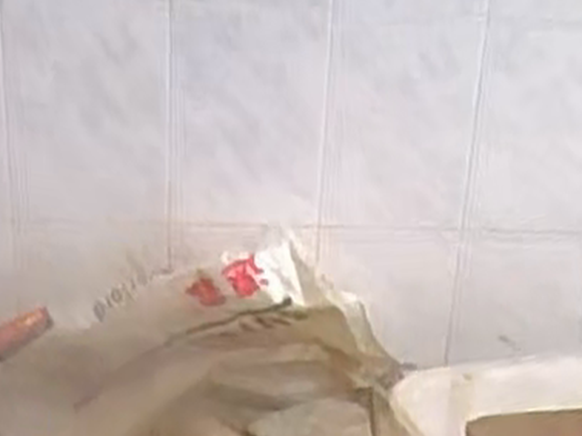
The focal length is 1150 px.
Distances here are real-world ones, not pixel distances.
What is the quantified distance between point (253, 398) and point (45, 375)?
27.6 centimetres

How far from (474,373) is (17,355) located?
2.282 ft

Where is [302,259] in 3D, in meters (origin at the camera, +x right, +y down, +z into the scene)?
(0.015, 0.053, 1.459)

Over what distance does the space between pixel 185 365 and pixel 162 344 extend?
44 millimetres

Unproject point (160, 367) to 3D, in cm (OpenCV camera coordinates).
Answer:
(-17.3, 20.0, 154.9)

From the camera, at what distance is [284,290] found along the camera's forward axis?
1453 millimetres

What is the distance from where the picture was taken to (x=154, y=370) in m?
1.56

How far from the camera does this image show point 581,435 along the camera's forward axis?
0.57m

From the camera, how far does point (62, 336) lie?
5.010ft

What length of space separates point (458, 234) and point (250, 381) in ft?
1.17

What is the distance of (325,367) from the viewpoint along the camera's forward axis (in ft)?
5.14

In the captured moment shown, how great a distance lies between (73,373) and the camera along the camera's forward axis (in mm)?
1541

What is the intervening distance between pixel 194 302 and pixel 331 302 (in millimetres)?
175

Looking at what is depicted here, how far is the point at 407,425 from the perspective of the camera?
0.98 m

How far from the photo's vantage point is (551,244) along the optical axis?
5.296 feet

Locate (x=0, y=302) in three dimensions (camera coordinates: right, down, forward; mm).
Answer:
(-382, 113, 1554)

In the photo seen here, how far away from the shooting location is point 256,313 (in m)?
1.47
